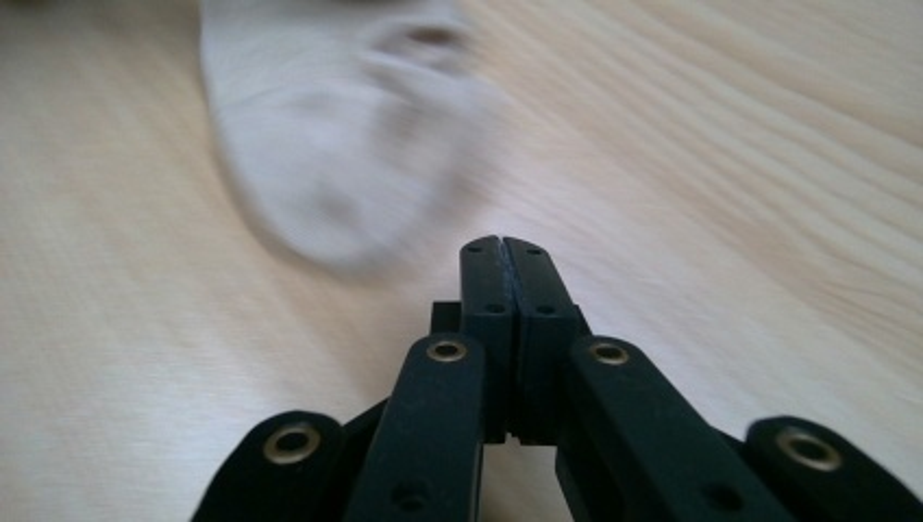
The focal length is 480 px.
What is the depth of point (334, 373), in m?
0.10
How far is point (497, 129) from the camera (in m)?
0.14
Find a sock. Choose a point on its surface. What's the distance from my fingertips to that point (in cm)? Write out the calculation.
Where the fingertips would meet: at (498, 288), depth ≈ 11.2 cm
Sock: at (347, 101), depth ≈ 14.1 cm
Ahead = object depth - fingertip depth = 14.1 - 11.2 = 2.9 cm
Right of the fingertips ≈ -4.3 cm
Down from the fingertips ≈ -5.4 cm
Total distance = √(ahead² + right² + down²) = √(2.9² + (-4.3)² + (-5.4)²) = 7.5 cm
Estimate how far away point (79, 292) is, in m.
0.11
